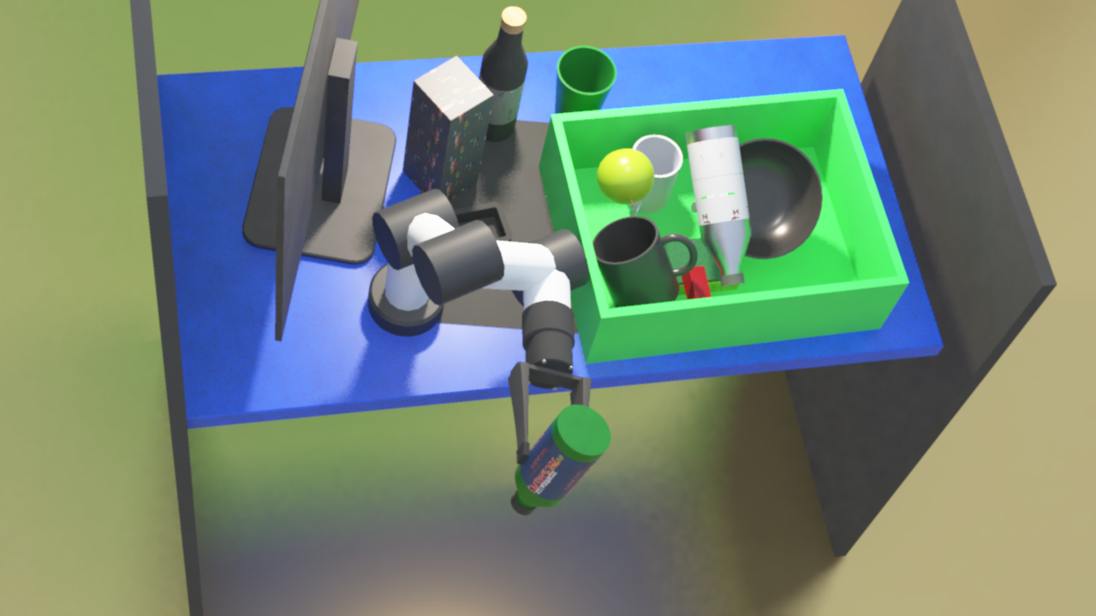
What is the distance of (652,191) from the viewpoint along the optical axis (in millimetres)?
2302

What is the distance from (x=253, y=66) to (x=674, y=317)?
142.2 cm

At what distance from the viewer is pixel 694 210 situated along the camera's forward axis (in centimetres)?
229.6

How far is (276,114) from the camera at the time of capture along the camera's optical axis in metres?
2.336

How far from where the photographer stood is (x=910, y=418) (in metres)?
2.619

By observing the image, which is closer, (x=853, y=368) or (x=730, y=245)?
(x=730, y=245)

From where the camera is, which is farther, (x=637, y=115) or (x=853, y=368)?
(x=853, y=368)

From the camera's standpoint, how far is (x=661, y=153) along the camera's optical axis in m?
2.333

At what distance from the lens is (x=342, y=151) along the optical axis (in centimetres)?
217.8

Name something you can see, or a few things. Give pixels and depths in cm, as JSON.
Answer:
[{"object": "cup", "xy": [583, 79], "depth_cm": 239.1}]

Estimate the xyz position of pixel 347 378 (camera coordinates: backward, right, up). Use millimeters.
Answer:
(-2172, -247, -87)

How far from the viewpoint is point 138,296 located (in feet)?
9.968

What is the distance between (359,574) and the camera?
2849 mm

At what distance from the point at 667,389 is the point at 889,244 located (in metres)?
0.914

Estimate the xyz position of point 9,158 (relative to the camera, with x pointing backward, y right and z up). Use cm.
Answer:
(-313.6, -95.5, 26.5)

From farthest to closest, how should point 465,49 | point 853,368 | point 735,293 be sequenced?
point 465,49 > point 853,368 > point 735,293

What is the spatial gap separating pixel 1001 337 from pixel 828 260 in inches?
9.67

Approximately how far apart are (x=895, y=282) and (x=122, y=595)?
1331mm
